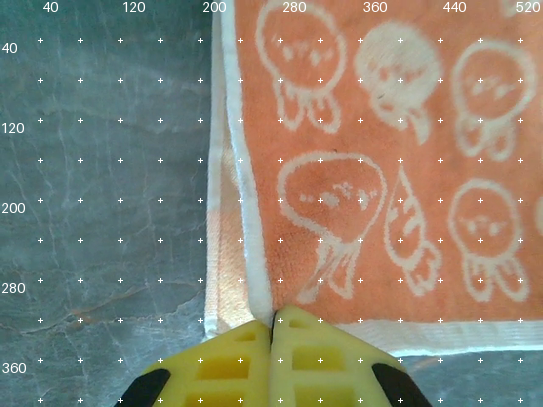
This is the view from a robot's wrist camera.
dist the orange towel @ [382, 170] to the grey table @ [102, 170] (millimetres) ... 140
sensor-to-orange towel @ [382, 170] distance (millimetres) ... 175
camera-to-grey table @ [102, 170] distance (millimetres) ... 159
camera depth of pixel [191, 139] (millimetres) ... 165
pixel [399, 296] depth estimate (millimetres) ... 173
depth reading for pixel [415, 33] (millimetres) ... 179
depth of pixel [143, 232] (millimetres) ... 165
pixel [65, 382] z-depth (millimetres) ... 165
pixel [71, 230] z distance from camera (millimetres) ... 159
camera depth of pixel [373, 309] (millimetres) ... 167
